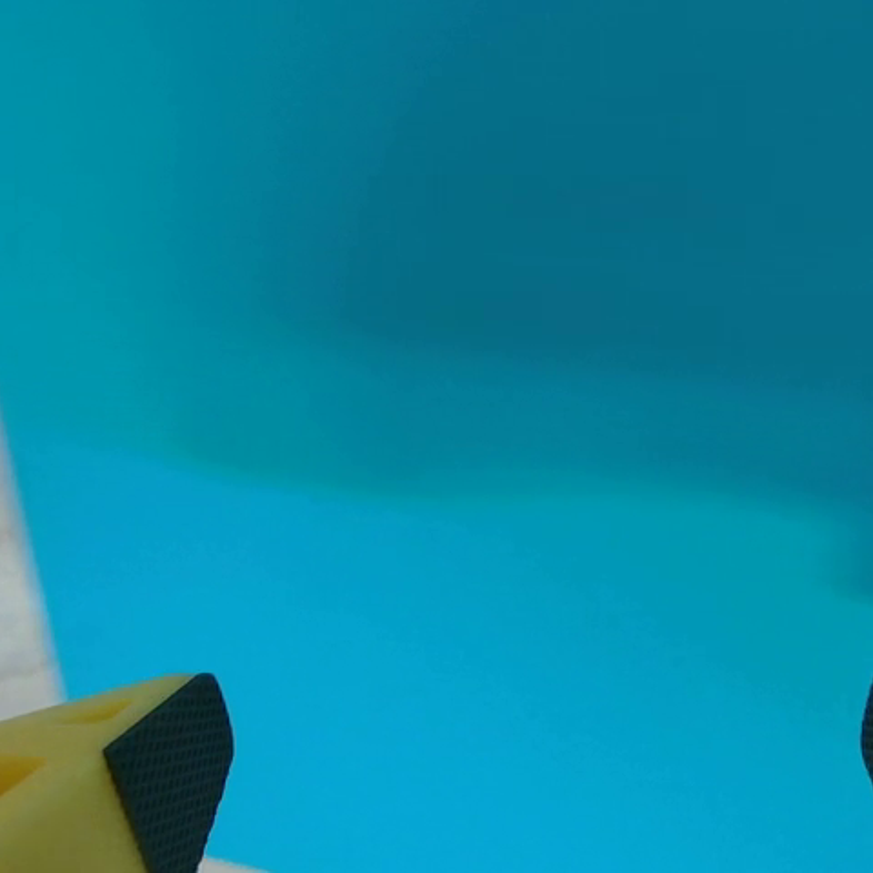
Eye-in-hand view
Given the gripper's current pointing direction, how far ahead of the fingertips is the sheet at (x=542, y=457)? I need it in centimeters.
2.9 cm
